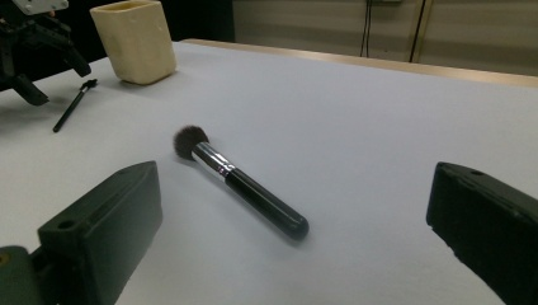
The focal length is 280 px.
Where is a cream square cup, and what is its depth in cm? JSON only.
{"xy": [130, 22], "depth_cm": 37.8}
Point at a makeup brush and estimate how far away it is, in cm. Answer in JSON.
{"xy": [193, 148], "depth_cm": 25.5}
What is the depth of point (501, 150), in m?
0.243
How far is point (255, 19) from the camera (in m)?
1.669
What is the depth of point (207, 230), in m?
0.199
